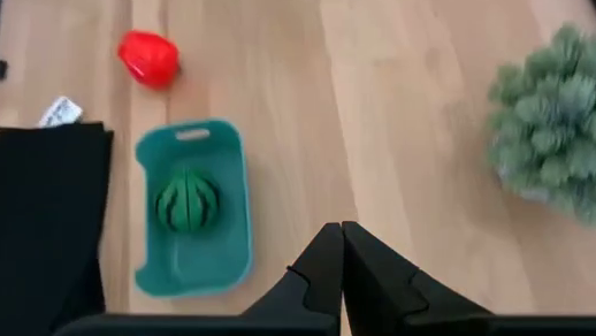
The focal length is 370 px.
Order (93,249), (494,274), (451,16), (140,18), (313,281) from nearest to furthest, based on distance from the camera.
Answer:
(313,281)
(494,274)
(93,249)
(451,16)
(140,18)

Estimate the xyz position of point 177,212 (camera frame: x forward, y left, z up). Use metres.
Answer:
(0.329, 0.106, -0.039)

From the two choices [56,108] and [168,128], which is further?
[56,108]

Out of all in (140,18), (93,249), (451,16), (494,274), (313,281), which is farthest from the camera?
(140,18)

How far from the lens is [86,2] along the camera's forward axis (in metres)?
0.478

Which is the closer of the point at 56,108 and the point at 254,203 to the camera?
the point at 254,203

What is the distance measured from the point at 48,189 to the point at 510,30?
1.709ft

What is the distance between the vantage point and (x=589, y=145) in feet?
0.801

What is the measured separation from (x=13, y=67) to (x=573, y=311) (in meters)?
0.653

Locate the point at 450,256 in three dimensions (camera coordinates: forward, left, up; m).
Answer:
(0.341, -0.141, -0.081)

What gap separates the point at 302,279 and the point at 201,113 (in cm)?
36.9

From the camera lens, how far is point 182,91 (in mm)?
424

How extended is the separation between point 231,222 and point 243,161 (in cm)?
6.6

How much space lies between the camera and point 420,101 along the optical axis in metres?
0.392

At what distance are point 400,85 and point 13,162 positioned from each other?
414 millimetres

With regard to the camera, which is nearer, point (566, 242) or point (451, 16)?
point (566, 242)

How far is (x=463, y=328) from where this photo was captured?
3.9 centimetres

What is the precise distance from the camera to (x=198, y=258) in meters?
0.362

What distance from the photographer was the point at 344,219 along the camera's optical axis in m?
0.361

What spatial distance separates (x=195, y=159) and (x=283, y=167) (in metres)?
0.094

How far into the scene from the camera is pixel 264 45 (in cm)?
43.2

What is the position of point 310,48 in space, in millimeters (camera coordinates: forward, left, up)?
(425, -14, 135)

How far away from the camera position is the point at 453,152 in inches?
14.62
